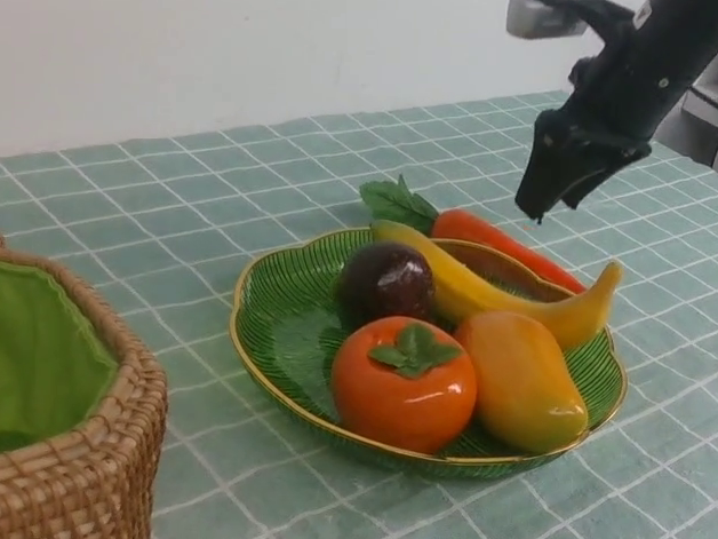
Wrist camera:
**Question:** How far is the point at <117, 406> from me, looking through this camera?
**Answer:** Somewhere near 41.1 cm.

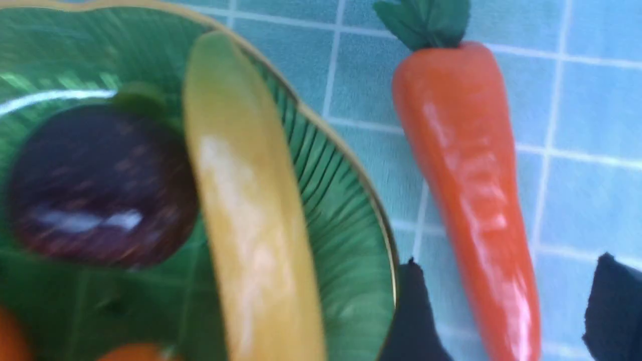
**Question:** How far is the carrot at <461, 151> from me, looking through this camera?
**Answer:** Somewhere near 16.1 cm.

